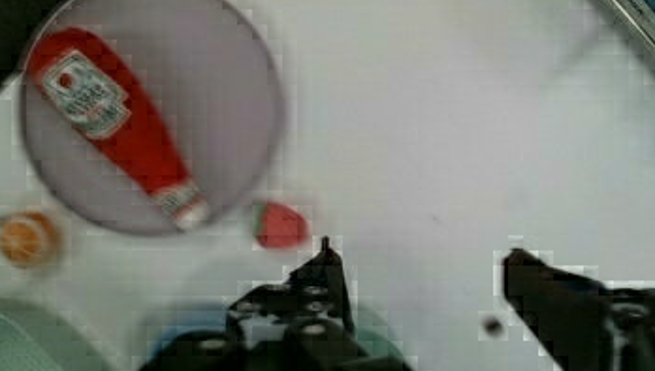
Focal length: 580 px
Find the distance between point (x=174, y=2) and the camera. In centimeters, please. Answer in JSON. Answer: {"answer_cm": 44.7}
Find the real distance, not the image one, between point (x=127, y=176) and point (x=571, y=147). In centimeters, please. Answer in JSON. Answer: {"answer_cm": 34.9}
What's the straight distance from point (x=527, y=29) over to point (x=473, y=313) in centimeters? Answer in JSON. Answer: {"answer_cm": 22.7}
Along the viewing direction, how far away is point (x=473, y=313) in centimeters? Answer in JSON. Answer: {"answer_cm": 46.0}
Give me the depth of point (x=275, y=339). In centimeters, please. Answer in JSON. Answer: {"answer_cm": 11.4}
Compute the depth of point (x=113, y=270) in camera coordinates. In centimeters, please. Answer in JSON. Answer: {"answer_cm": 45.6}
